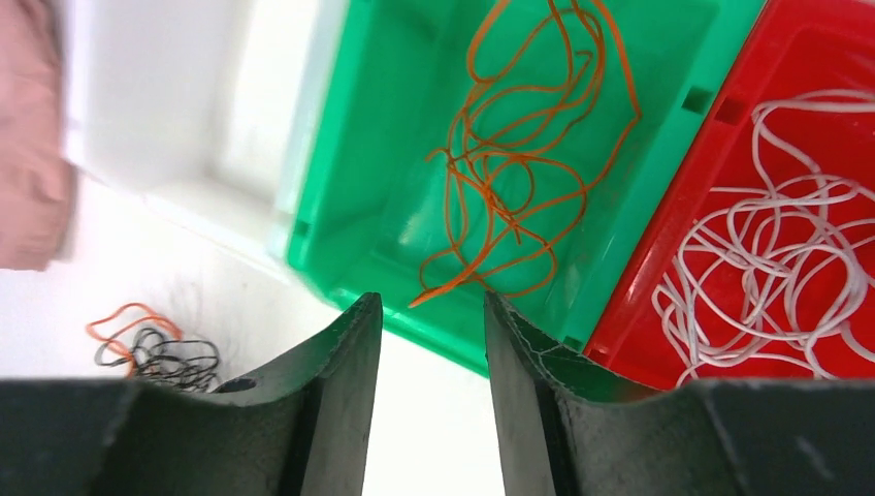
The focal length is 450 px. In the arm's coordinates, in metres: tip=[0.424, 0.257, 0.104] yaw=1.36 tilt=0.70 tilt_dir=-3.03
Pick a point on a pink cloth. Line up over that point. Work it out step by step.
Pink cloth: pixel (37, 176)
Spot straight below the gripper: (477, 242)
Offset right in the image ≈ -0.295 m
Offset up in the image ≈ 0.030 m
Image right, in the arm's axes = (cos(yaw), sin(yaw)) = (cos(1.36), sin(1.36)) = (0.209, 0.978)
Image up, in the arm's axes = (-sin(yaw), cos(yaw)) = (-0.978, 0.209)
Move = offset right × image right + offset up × image up = -0.295 × (0.209, 0.978) + 0.030 × (-0.978, 0.209) = (-0.091, -0.282) m
Target = tip + move = (0.424, 0.257) + (-0.091, -0.282) = (0.333, -0.025) m
Length of the move = √((-0.091)² + (-0.282)²) = 0.296 m
Lined up before moving (within 0.02 m)? 0.296 ≥ 0.02, so no
